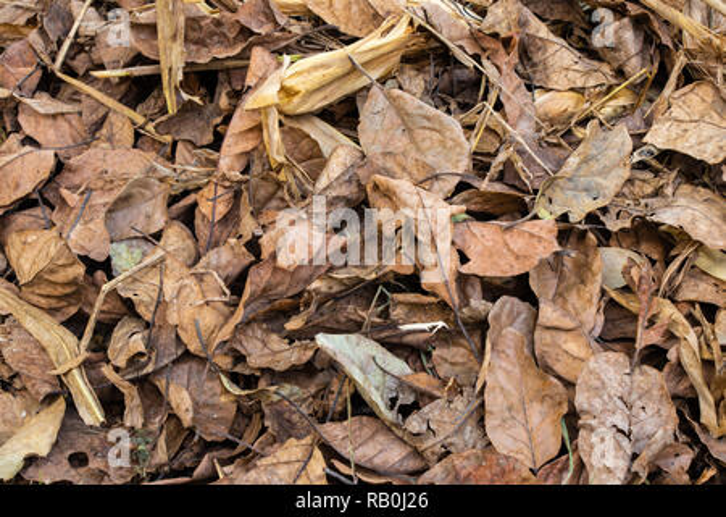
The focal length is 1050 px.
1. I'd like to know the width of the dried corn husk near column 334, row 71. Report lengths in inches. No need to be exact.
Close to 1 inch.
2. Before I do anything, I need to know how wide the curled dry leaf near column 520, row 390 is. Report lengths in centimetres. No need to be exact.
Approximately 4 centimetres.
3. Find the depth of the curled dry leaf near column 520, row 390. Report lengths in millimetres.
Depth: 553 millimetres.
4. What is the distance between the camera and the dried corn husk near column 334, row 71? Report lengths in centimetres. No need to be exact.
Close to 60 centimetres.
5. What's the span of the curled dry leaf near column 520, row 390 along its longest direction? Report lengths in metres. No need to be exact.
That's around 0.09 metres.
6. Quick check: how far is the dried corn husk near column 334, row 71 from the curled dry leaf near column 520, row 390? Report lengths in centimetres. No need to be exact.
Around 21 centimetres, point to point.
